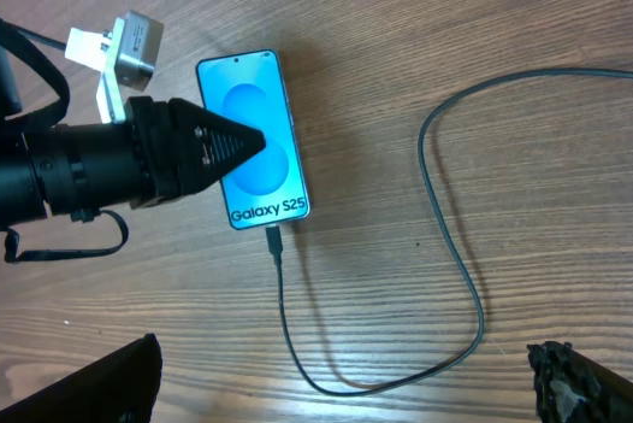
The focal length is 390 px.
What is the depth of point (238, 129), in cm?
30.4
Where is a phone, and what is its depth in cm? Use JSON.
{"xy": [241, 83], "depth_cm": 31.8}
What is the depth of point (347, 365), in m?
0.350
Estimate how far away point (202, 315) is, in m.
0.411
